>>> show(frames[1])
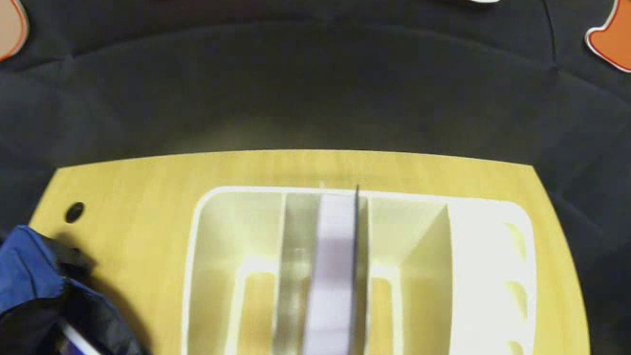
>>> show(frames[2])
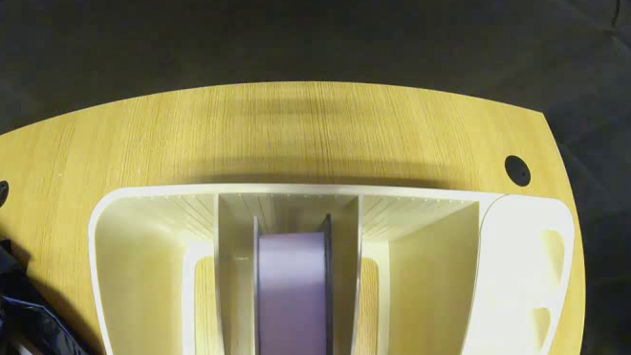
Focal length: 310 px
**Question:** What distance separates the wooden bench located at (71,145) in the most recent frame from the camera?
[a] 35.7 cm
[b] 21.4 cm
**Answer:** [a] 35.7 cm

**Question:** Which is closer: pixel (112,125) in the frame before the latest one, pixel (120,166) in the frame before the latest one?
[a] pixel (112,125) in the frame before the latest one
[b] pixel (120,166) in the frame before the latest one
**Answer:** [a] pixel (112,125) in the frame before the latest one

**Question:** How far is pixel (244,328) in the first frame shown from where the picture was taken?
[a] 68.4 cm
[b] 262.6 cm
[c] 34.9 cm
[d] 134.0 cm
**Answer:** [c] 34.9 cm

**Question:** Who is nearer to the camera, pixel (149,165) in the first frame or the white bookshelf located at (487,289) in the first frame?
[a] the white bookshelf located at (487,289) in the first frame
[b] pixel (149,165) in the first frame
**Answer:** [a] the white bookshelf located at (487,289) in the first frame

